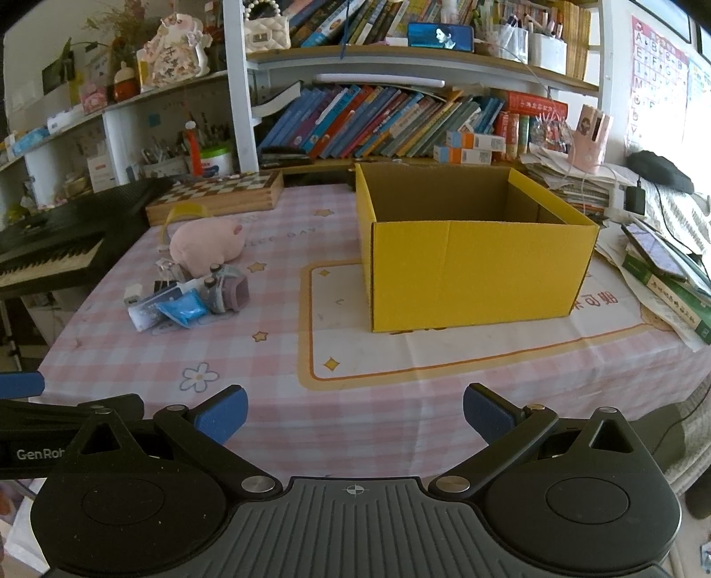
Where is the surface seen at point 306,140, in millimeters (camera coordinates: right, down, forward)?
(-127, -415, 749)

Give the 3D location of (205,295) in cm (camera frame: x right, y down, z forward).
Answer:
(-17.2, -1.3, 34.8)

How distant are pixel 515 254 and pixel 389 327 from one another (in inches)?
5.63

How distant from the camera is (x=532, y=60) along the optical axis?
560mm

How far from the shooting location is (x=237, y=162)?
805mm

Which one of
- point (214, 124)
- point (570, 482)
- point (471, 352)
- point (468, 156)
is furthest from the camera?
point (214, 124)

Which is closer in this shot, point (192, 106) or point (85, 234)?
point (85, 234)

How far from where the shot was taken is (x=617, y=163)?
0.981m

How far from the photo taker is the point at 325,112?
711 mm

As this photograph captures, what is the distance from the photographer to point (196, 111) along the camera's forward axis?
2.661 feet

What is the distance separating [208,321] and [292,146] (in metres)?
0.581

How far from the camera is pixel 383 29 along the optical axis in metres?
0.586

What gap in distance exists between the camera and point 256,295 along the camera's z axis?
390 mm

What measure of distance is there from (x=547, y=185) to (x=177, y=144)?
3.332ft

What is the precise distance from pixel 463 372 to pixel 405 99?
2.323 feet

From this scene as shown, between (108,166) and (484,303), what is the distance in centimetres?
102.8

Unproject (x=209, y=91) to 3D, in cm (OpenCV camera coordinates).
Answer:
(-45.2, -65.7, 78.3)

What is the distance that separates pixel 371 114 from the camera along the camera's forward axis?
0.723 m

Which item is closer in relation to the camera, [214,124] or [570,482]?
[570,482]

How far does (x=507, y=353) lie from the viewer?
0.303 metres

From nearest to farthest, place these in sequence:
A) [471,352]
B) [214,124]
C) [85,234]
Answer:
[471,352]
[85,234]
[214,124]

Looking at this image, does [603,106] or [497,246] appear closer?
[497,246]

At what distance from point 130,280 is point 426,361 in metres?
0.451
